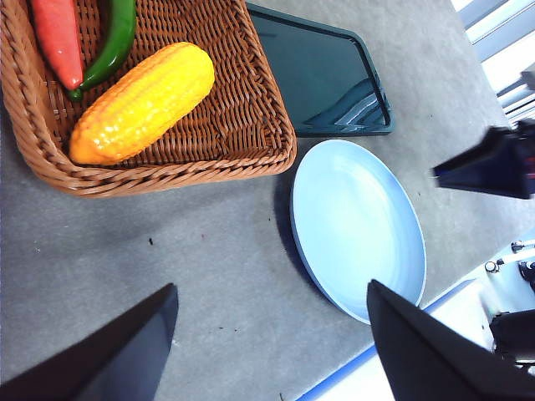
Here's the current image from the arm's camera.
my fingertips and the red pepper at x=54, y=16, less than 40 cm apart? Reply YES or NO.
YES

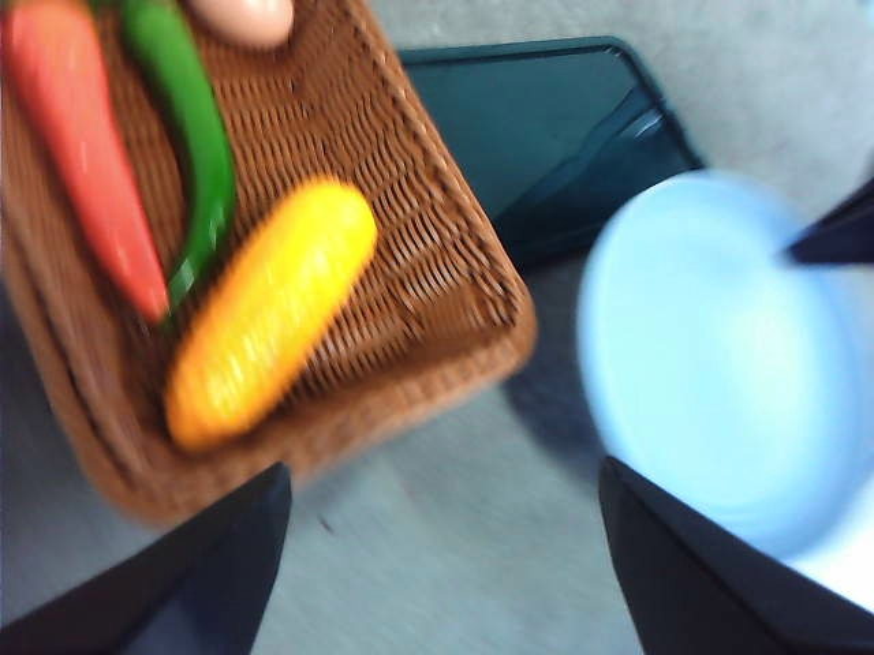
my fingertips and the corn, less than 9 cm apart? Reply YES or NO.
NO

